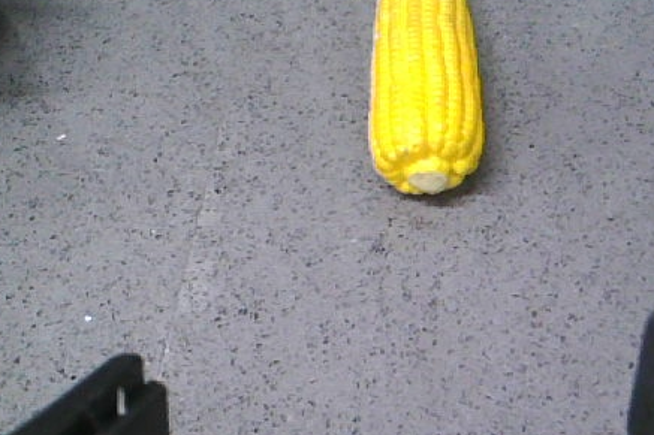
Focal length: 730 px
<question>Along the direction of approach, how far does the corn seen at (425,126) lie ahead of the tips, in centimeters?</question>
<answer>Still 20 centimeters.</answer>
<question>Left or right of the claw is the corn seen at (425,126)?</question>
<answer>Confirmed: right.</answer>
